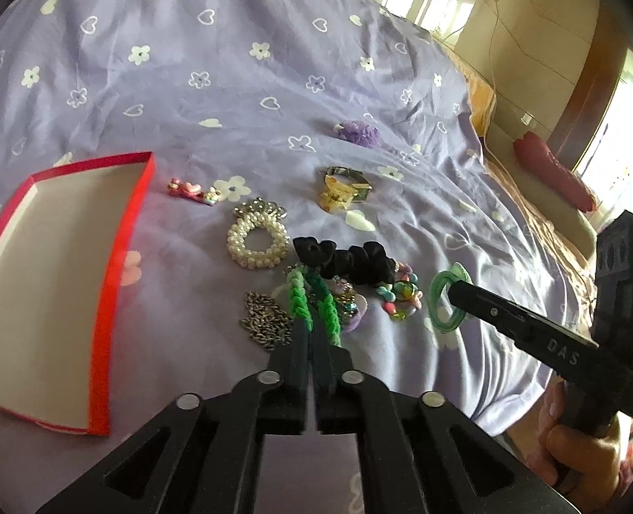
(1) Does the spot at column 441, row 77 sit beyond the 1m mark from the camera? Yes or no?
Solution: no
